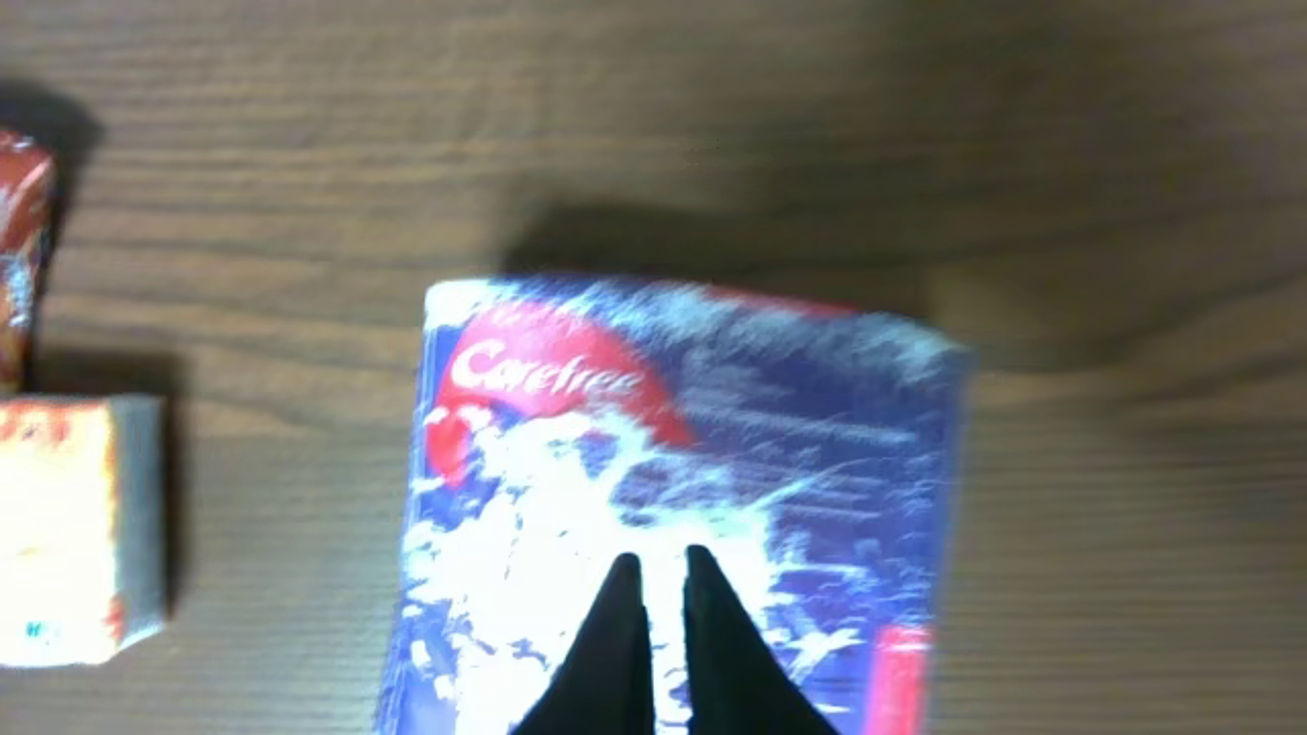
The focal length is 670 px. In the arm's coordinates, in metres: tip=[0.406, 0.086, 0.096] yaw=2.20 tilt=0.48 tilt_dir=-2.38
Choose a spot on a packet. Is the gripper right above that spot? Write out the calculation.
Packet: at (656, 417)
Where the gripper would land: (660, 545)
Error right in the image: about -0.002 m
Error up in the image: about 0.026 m
Image right, in the arm's axes = (cos(yaw), sin(yaw)) = (cos(2.20), sin(2.20)) = (-0.589, 0.808)
Image up, in the arm's axes = (-sin(yaw), cos(yaw)) = (-0.808, -0.589)
Move = error right * image right + error up * image up = -0.002 * (-0.589, 0.808) + 0.026 * (-0.808, -0.589) = (-0.020, -0.017) m
Target = tip + move = (0.406, 0.086) + (-0.020, -0.017) = (0.386, 0.069) m
Length of the move = sqrt((-0.020)^2 + (-0.017)^2) = 0.026 m
Lined up (within 0.02 m)? 0.026 >= 0.02, so no
